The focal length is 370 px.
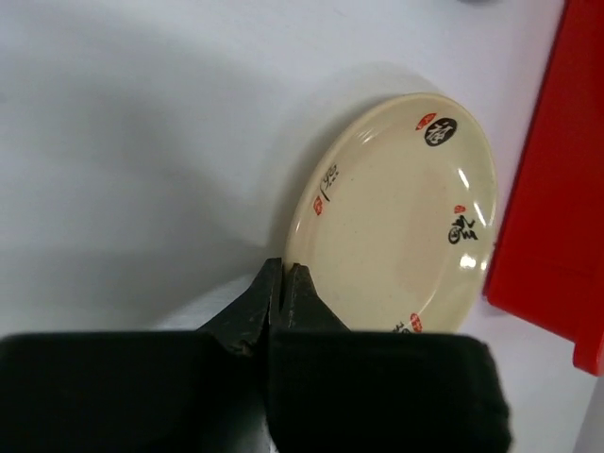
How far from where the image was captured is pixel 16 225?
0.101m

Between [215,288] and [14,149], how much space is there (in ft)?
0.248

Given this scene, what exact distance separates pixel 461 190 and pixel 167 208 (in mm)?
164

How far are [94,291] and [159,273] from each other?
20 millimetres

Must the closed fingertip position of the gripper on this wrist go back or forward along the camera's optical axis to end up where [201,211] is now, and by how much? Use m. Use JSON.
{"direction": "back", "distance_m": 0.018}

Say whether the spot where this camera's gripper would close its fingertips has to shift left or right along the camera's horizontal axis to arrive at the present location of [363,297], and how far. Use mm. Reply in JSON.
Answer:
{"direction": "right", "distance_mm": 37}

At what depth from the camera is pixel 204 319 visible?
0.465 ft

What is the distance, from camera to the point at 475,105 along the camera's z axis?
0.213m

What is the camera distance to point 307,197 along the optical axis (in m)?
0.150

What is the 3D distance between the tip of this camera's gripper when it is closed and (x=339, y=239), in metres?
0.033

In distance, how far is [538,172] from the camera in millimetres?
247

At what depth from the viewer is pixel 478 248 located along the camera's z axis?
8.97 inches

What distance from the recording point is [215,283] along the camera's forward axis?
14.1cm

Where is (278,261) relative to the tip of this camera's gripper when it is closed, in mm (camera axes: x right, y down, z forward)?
(-3, -5, -9)

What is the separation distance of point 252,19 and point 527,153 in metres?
0.217

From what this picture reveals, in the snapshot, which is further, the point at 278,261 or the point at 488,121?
the point at 488,121

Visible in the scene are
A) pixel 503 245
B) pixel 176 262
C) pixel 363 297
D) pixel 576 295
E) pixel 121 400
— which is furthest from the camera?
pixel 503 245

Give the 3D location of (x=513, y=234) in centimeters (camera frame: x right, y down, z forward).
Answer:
(14.8, 0.3, 25.7)

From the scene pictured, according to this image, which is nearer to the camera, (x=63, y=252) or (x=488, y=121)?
(x=63, y=252)

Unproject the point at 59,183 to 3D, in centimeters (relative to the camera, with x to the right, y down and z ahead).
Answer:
(-6.9, -1.3, 10.5)

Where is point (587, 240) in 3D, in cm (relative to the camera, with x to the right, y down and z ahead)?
(17.0, 0.6, 21.8)

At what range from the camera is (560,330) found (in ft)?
0.745

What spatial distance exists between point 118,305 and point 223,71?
86 mm

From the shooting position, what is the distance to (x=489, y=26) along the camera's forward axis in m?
0.204

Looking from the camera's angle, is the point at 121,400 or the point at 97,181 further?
the point at 97,181

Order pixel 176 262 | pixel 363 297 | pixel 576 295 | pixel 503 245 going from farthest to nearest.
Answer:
pixel 503 245, pixel 576 295, pixel 363 297, pixel 176 262

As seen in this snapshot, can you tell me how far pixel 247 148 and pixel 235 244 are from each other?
3.7 centimetres
